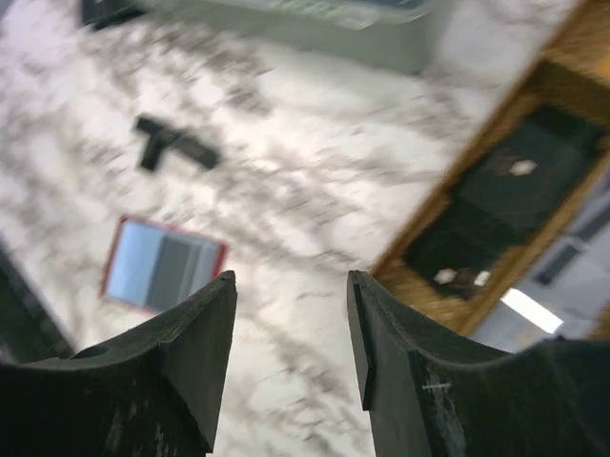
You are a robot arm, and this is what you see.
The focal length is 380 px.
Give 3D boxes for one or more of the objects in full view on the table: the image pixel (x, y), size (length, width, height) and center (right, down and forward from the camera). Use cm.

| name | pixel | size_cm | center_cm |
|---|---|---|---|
| black T-shaped tool | [162, 136] | [11.1, 6.2, 2.9] | [-14.9, -10.1, 44.1] |

